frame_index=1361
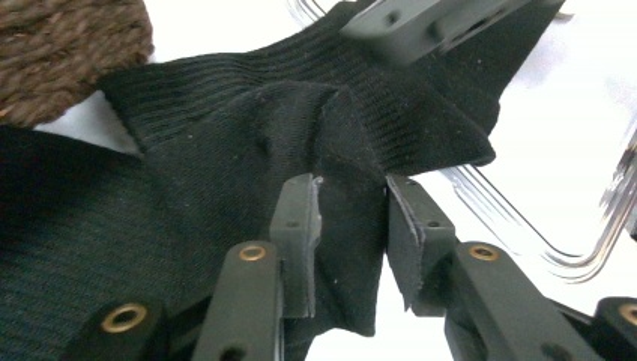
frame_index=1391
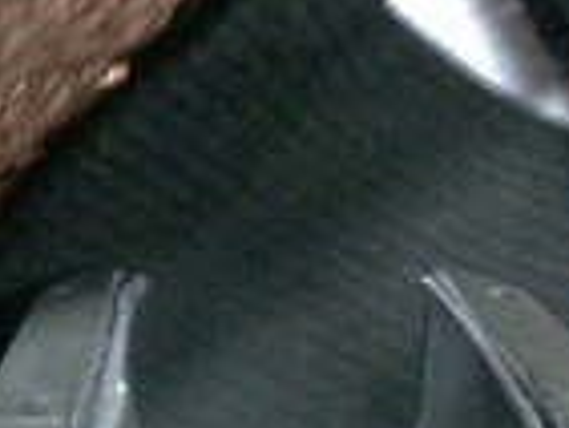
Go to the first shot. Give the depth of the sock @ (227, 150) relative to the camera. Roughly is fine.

About 10 centimeters.

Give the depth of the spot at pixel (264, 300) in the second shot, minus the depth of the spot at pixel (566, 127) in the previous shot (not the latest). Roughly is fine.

-7 centimeters.

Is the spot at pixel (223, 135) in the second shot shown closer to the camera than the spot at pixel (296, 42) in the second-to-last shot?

Yes.

